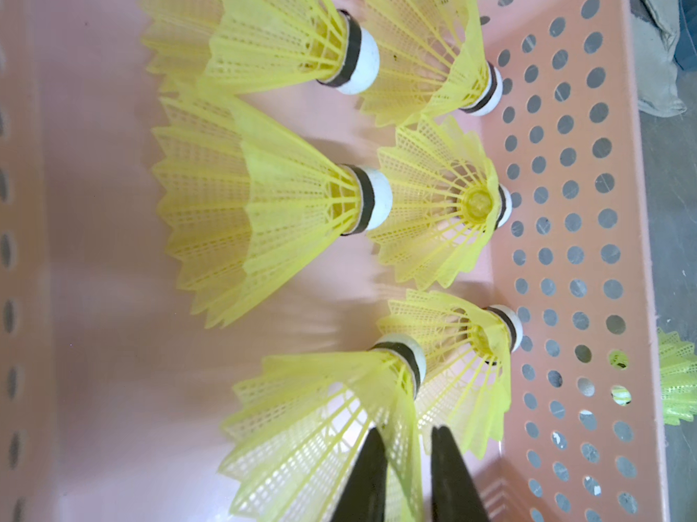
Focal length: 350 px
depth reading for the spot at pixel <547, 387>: 17.0cm
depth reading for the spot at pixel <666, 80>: 31.4cm
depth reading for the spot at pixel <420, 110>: 13.8cm
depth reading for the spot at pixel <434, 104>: 13.5cm
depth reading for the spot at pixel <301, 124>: 14.9cm
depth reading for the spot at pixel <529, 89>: 16.6cm
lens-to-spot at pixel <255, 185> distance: 8.7cm
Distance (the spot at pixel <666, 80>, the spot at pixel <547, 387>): 36.6cm
